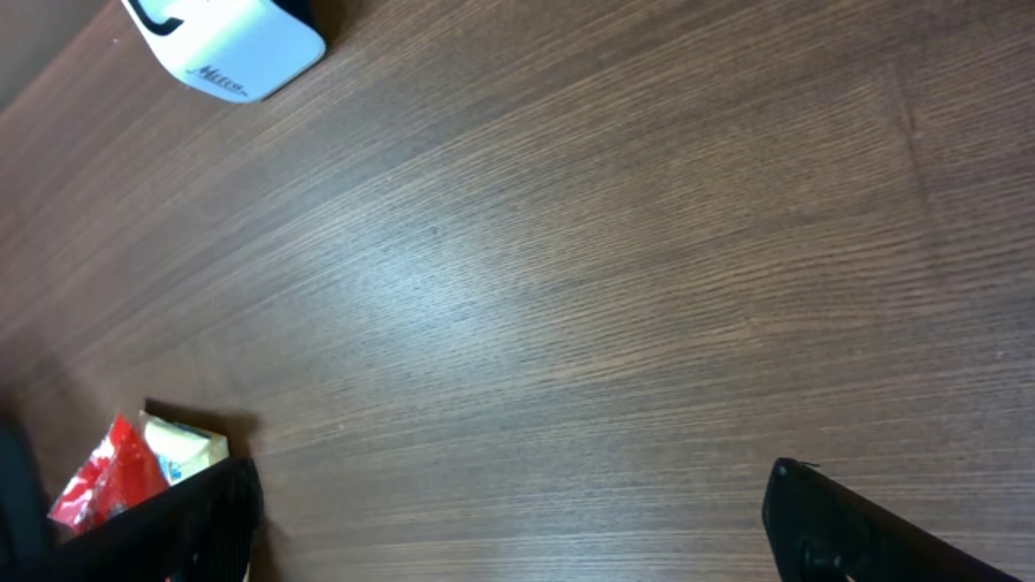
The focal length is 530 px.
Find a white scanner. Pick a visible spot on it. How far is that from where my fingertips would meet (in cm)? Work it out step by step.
Where the fingertips would meet: at (511, 482), depth ≈ 9.5 cm
White scanner: at (235, 46), depth ≈ 29.7 cm
Forward = object depth − fingertip depth = 29.7 − 9.5 = 20.2 cm
Right of the fingertips ≈ -15.8 cm
Down from the fingertips ≈ -17.4 cm
Straight-line distance = √(forward² + right² + down²) = √(20.2² + (-15.8)² + (-17.4)²) = 31.0 cm
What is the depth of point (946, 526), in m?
0.220
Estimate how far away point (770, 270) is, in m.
0.238
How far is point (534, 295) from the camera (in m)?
0.289
